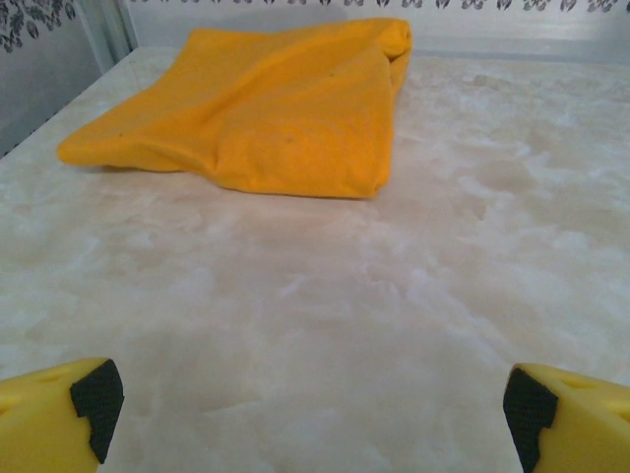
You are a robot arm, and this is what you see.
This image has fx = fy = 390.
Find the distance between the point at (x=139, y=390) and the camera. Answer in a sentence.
From the viewpoint of this photo, the point at (x=139, y=390) is 0.156 metres away.
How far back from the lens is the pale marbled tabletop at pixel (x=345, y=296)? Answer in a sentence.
From the lens, the pale marbled tabletop at pixel (x=345, y=296) is about 0.187 metres away.
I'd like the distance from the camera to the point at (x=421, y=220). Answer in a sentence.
The photo places the point at (x=421, y=220) at a depth of 0.223 metres.
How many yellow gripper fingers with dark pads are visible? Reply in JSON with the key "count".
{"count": 2}
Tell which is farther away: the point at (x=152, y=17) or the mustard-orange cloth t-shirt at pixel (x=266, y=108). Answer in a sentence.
Seen from the camera, of the point at (x=152, y=17) and the mustard-orange cloth t-shirt at pixel (x=266, y=108) the further one is the point at (x=152, y=17).
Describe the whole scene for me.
A folded orange piece of fabric lies toward the back left of a pale, marbled surface. Behind it is a light border with a dark leafy pattern. Yellow gripper fingers with dark pads show at the bottom corners, and the surface between them is empty.
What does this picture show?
It shows a folded orange cloth item on a cream marbled surface, seen from between the yellow fingers of a gripper.
